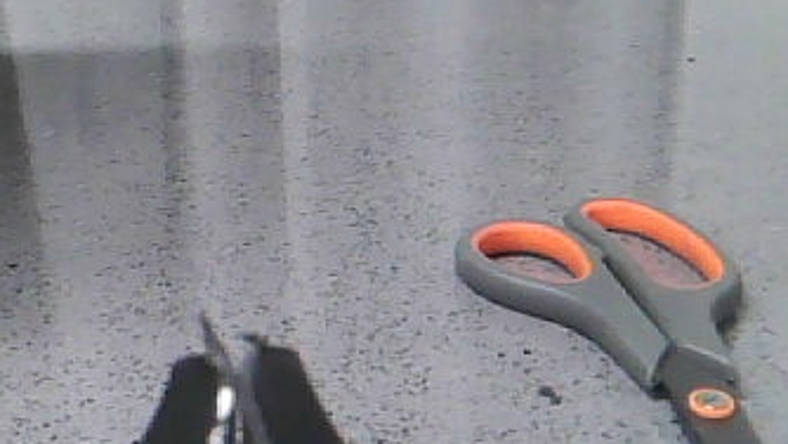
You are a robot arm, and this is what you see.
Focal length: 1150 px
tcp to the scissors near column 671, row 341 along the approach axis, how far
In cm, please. 16.8 centimetres along the approach axis.
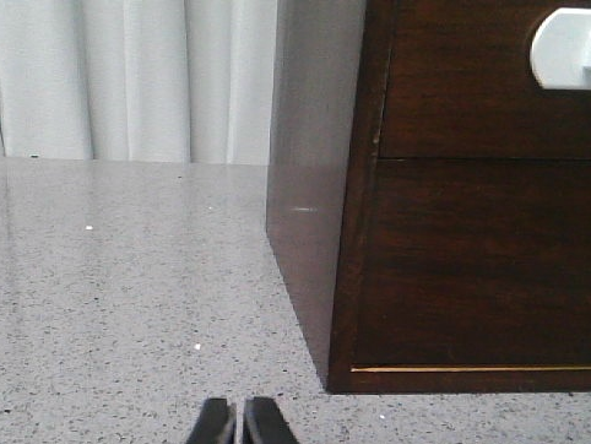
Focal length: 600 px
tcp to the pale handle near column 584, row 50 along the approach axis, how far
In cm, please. 14.8 centimetres along the approach axis.
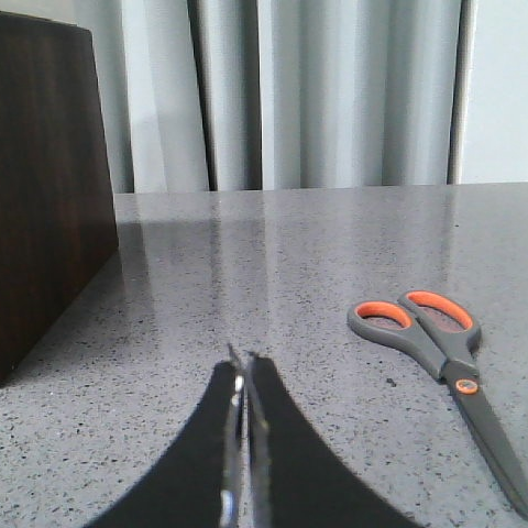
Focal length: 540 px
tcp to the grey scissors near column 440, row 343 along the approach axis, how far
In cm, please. 18.1 centimetres along the approach axis.
